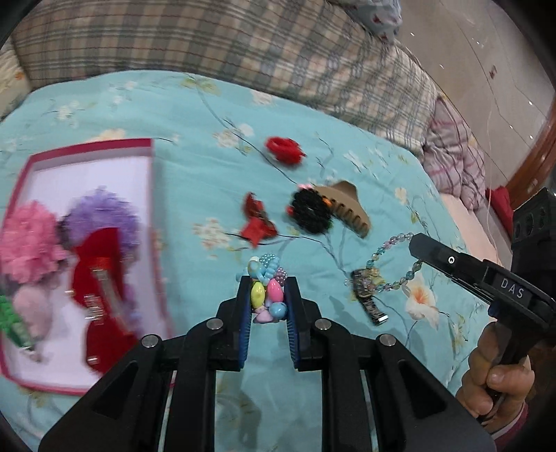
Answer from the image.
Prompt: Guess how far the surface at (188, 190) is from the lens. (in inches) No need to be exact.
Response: Close to 10in.

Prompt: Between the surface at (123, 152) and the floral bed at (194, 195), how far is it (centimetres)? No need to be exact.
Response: I get 13cm.

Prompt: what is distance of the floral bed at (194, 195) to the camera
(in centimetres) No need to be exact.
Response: 26cm or so.

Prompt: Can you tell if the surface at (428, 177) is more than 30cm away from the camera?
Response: Yes

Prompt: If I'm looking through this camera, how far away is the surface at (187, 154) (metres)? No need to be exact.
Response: About 0.29m.

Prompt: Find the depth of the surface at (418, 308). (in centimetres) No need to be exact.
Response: The surface at (418, 308) sits about 24cm away.

